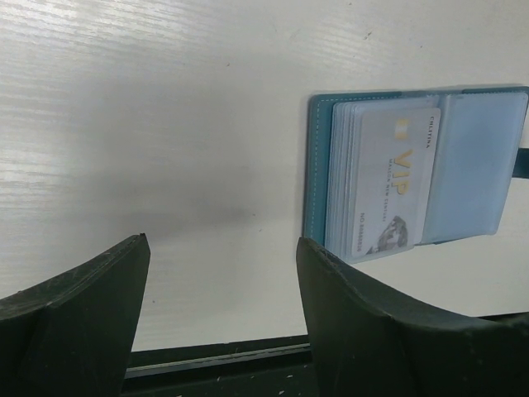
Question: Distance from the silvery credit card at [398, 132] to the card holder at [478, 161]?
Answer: 69 millimetres.

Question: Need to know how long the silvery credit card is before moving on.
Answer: 85 millimetres.

